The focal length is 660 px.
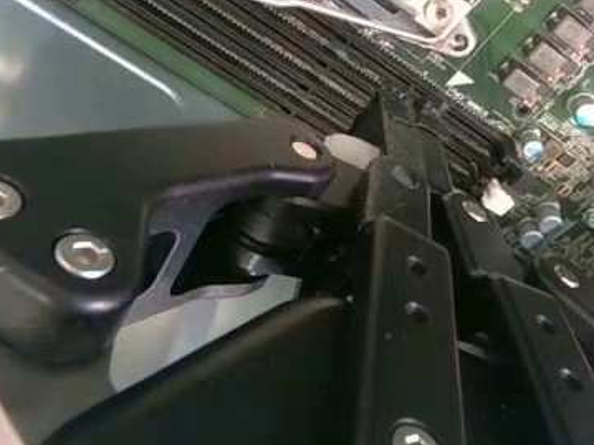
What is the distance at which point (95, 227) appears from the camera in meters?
0.08

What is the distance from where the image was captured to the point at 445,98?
0.658 feet

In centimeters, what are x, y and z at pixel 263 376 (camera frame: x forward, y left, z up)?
(7.3, 0.3, -1.7)

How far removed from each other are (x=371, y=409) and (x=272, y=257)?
0.05 m

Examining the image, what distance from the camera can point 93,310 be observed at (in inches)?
2.70

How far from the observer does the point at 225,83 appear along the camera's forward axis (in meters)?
0.21

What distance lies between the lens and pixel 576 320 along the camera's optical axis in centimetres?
10.6

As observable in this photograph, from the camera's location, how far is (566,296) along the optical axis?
108 mm

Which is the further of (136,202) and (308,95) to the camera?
(308,95)

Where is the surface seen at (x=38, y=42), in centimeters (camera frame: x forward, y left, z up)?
(19.8, 7.7, 5.4)

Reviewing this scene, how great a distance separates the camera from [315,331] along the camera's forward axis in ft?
0.27

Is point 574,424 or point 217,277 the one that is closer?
point 574,424

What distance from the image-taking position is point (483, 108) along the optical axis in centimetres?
20.4

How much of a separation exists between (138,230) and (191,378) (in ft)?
0.06

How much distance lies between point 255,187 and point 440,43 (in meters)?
0.11

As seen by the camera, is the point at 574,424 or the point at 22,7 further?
the point at 22,7

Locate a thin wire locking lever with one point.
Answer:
[300, 4]

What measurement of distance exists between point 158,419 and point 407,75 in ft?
0.50
